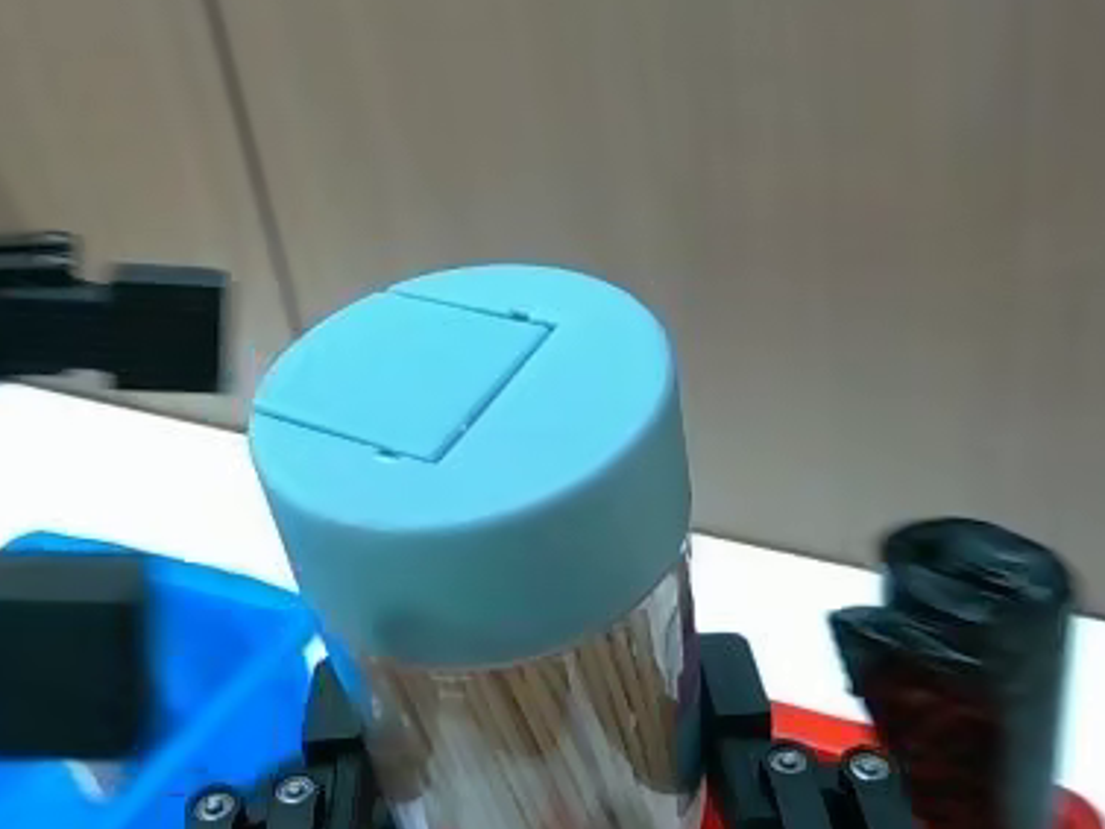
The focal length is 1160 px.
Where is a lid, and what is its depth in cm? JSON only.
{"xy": [470, 458], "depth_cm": 11.0}
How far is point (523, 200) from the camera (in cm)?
53.7
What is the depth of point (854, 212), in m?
0.454
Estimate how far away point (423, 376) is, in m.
0.123
